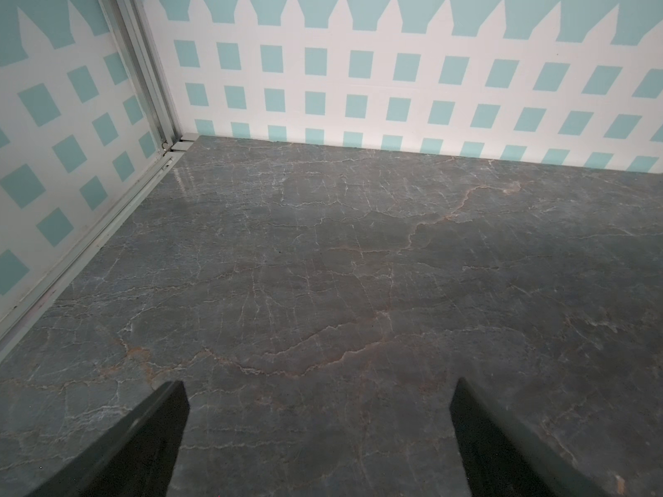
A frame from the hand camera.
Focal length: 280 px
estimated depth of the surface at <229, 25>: 338 mm
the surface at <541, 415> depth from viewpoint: 182 mm
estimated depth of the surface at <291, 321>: 211 mm
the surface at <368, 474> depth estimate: 155 mm
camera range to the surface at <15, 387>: 167 mm
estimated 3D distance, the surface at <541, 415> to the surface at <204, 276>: 254 mm
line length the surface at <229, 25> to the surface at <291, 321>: 354 mm
